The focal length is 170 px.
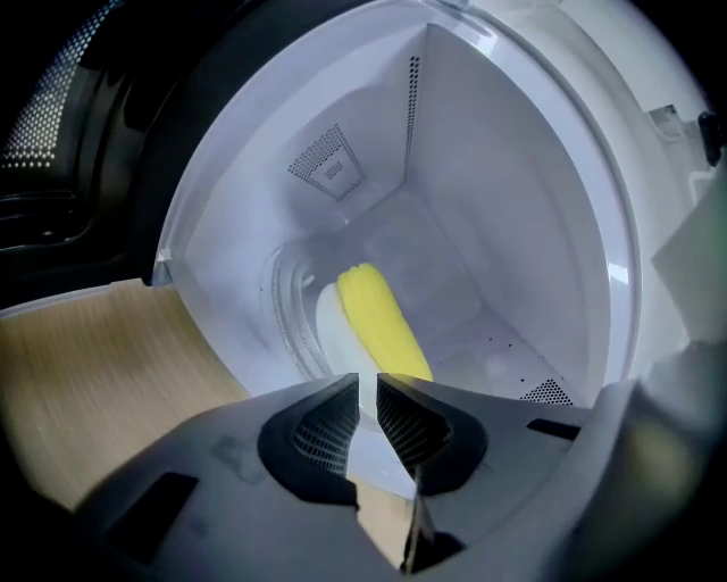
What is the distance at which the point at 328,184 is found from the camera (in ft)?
0.547

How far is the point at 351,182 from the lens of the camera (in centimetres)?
19.6

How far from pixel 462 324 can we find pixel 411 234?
181 millimetres

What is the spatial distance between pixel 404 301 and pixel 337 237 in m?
0.155

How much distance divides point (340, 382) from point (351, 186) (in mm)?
222

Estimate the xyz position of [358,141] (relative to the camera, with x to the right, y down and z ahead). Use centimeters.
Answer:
(-0.7, -14.0, 13.2)

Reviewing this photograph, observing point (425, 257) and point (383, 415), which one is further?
point (425, 257)

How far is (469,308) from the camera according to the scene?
28.3 cm

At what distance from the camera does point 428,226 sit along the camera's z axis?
0.268 m

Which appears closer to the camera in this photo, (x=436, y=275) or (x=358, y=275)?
(x=358, y=275)

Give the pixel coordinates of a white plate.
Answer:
(328, 333)

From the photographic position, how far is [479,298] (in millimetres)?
277

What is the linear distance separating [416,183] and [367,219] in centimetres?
9.7

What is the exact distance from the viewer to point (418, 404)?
65mm

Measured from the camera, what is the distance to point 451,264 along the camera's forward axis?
275 millimetres

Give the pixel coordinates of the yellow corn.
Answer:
[381, 323]

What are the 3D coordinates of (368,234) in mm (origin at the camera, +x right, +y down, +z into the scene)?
(5, -92, 277)

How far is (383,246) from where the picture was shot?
279 mm

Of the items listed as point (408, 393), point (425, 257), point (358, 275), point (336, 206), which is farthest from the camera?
point (425, 257)
